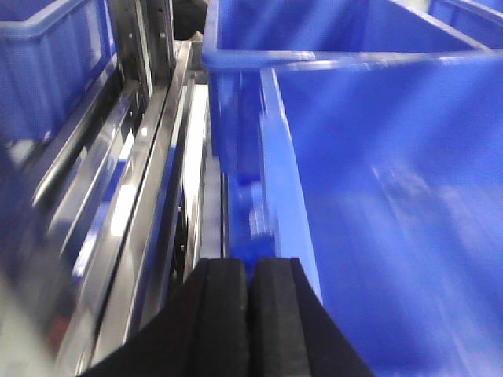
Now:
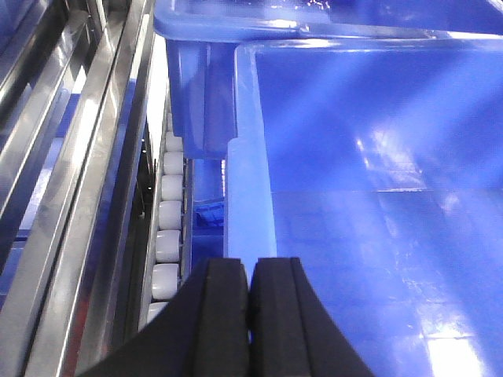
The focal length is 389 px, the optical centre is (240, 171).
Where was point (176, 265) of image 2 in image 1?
[220, 251]
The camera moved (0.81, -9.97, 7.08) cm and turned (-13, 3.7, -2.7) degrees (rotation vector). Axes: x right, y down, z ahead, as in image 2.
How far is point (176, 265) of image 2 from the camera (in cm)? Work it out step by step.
Same point in image 1: (220, 251)
Lens distortion: small
With the camera's turn undone = (220, 251) rotated by (13, -3.7, 2.7) degrees = (194, 160)
Parallax in y = 160 - 265 = -105 px
Pixels from centre = 160 - 171 = -11 px
Depth = (focal length · move down - pixels from centre · move ahead) / parallax = (389 · (-9.97) - (-11) · 7.08) / (-105) = (-3878.33 - (-77.88)) / (-105) = -3800.45 / (-105) = 36.2 cm
